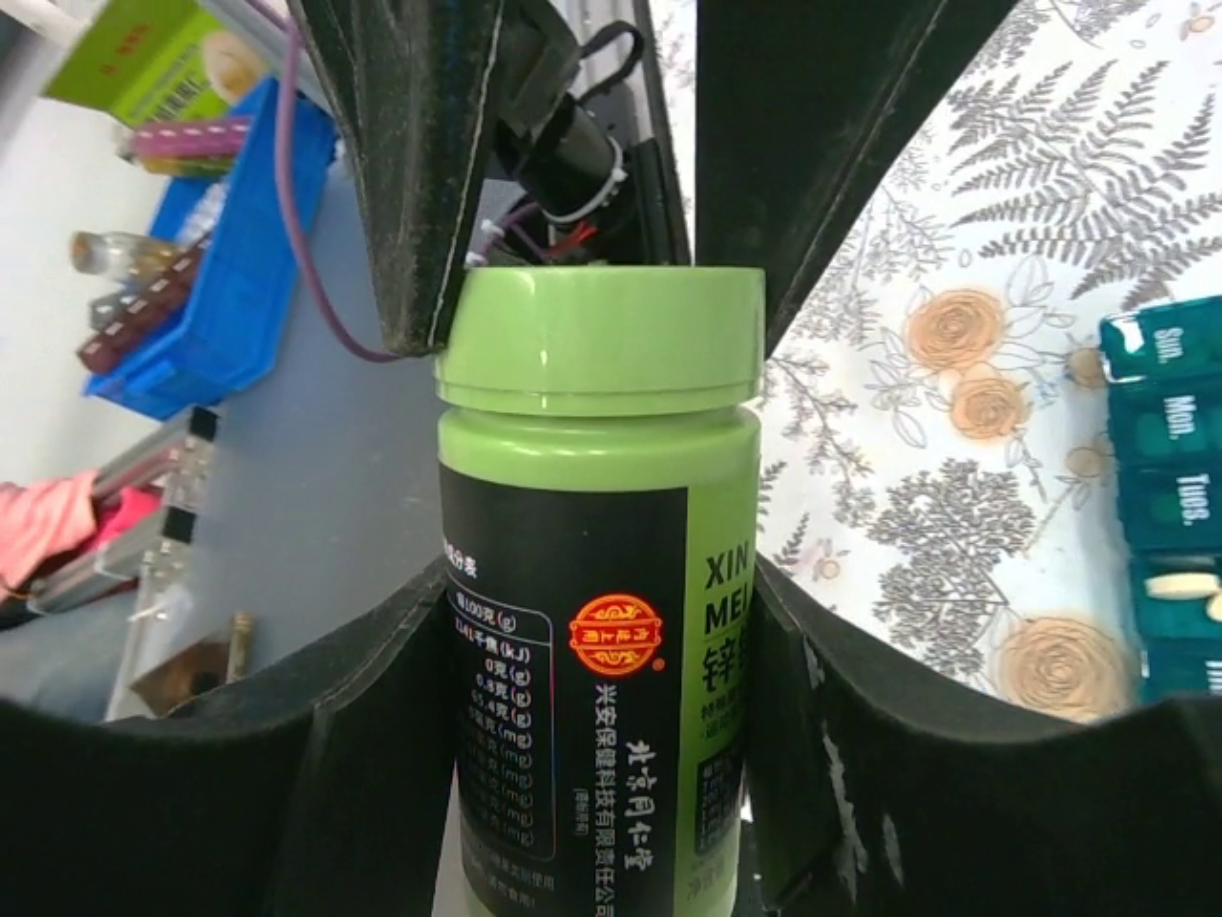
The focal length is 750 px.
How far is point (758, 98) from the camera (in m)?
0.11
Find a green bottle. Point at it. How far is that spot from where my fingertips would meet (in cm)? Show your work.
Where the fingertips would meet: pixel (604, 563), depth ≈ 14.9 cm
Green bottle: pixel (592, 631), depth ≈ 9.9 cm
Forward = object depth - fingertip depth = 9.9 - 14.9 = -5.0 cm
Right of the fingertips ≈ -0.1 cm
Down from the fingertips ≈ 0.2 cm
Distance = √(forward² + right² + down²) = √((-5.0)² + (-0.1)² + 0.2²) = 5.0 cm
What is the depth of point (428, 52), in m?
0.07
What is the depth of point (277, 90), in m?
0.78
